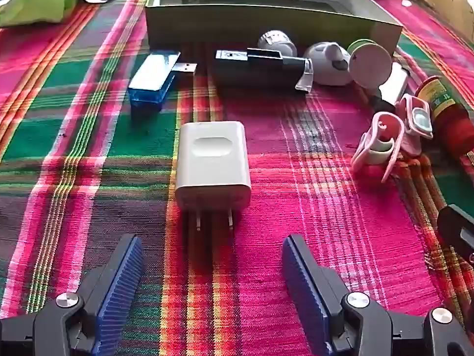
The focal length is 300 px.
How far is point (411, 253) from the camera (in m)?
0.12
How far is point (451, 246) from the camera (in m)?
0.12
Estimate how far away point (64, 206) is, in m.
0.14
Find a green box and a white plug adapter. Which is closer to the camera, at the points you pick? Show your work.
Green box: pixel (200, 12), depth ≈ 22.0 cm
White plug adapter: pixel (213, 171), depth ≈ 12.8 cm
Depths: 12.8 < 22.0
Closer to the camera: white plug adapter
